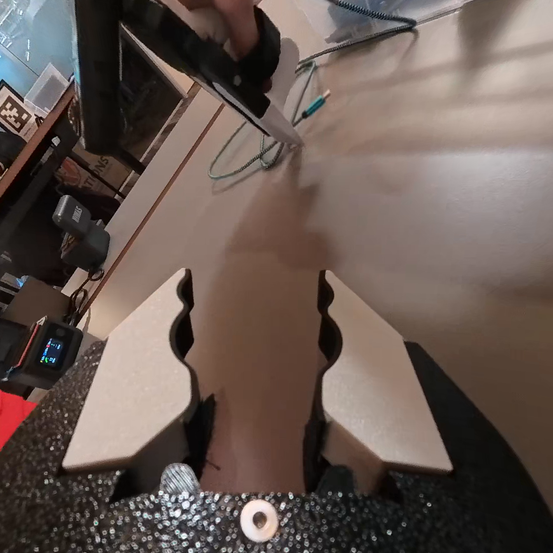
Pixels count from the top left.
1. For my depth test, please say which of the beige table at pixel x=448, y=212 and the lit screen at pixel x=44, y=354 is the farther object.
the lit screen
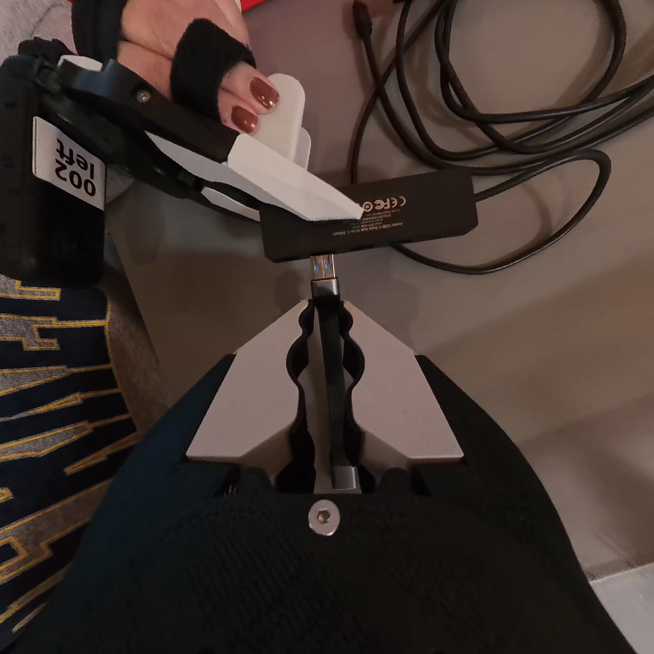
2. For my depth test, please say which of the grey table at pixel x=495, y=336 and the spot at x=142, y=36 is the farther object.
the grey table at pixel x=495, y=336
